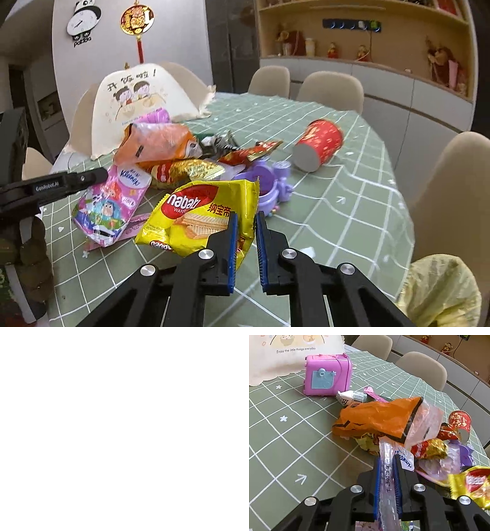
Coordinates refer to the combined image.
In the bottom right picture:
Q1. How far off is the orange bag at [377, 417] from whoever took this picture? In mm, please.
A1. 154 mm

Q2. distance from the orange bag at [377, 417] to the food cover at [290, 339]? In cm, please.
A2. 33.2 cm

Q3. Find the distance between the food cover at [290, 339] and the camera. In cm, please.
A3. 28.0 cm

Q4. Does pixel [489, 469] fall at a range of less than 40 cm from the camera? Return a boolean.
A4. true

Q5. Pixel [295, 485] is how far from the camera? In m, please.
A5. 0.147 m

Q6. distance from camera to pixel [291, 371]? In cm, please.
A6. 31.3 cm

